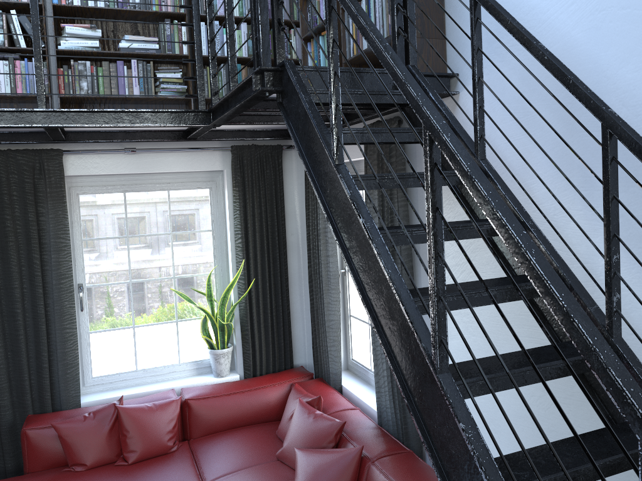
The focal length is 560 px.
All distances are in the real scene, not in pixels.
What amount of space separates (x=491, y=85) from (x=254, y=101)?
1.03 m

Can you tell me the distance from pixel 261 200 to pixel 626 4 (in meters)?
2.94

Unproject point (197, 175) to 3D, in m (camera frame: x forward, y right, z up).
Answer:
(4.33, -0.96, 0.33)

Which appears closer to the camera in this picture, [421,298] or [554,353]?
[421,298]

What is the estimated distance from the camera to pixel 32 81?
11.6ft

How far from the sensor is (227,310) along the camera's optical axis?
14.6 feet

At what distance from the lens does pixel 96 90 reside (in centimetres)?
367

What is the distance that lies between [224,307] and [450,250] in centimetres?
205

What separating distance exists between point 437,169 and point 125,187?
3.33 m

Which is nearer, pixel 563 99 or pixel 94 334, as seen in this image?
pixel 563 99

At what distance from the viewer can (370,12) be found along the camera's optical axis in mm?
2745

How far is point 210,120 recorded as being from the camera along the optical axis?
3.31 meters

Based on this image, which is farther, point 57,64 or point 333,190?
point 57,64

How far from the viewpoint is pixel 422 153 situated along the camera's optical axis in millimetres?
2892

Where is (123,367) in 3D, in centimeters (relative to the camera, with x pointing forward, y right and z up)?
(418, -149, -113)

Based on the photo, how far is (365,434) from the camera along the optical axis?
10.4 ft

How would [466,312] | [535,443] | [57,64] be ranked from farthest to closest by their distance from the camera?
[57,64]
[466,312]
[535,443]

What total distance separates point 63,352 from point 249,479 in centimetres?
159

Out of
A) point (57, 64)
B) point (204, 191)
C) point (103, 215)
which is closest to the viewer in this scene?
point (57, 64)

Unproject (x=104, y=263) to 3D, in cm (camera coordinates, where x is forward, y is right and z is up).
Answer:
(411, -160, -34)

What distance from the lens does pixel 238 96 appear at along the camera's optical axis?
2672 mm

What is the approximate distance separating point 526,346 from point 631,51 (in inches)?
46.3

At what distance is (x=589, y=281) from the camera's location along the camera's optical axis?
1945mm
